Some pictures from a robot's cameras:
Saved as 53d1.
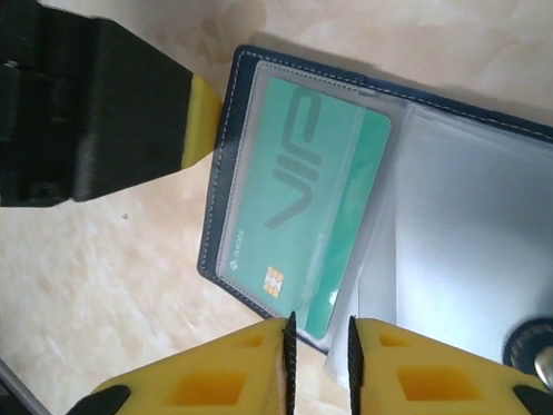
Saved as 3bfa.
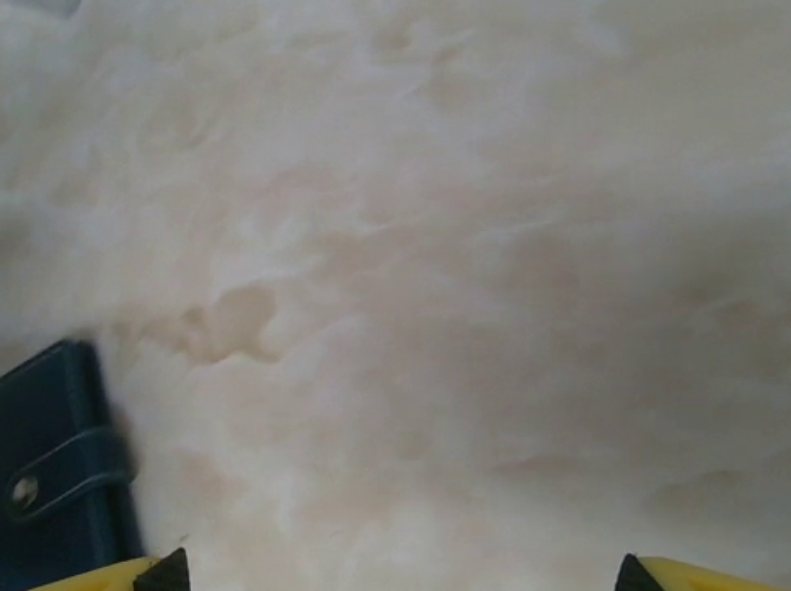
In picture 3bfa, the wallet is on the left.
